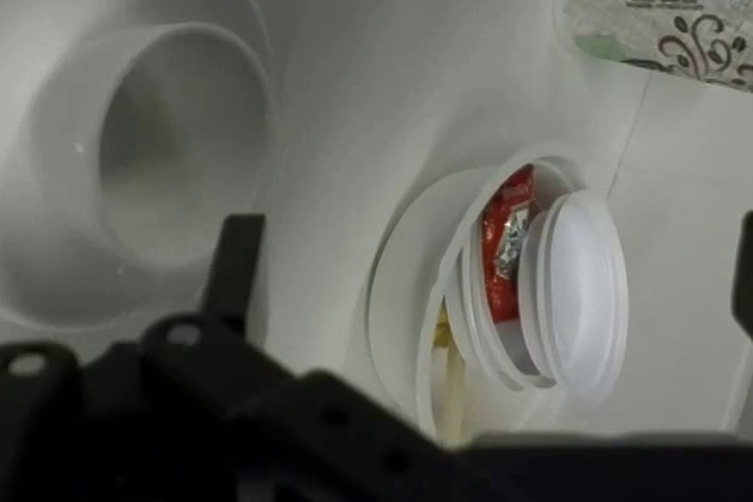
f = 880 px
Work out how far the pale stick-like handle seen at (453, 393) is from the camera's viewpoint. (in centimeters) That's 36.2 centimeters.
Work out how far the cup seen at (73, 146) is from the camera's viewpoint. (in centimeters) That's 23.1 centimeters.
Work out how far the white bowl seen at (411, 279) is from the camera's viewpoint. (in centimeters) That's 36.6 centimeters.
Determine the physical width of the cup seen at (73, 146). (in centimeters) I'd estimate 7.9 centimeters.
